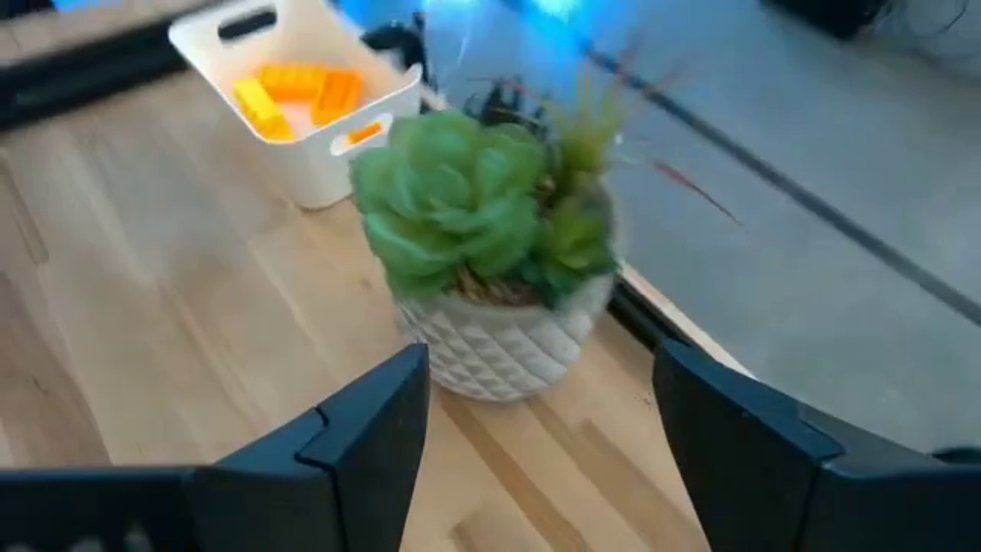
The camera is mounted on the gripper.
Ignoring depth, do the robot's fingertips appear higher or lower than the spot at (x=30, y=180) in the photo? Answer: lower
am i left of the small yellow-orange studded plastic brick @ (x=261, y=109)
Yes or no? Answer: no
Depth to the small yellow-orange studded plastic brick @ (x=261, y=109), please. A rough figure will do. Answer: approximately 17 inches
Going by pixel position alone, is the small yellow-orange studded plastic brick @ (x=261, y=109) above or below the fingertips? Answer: above
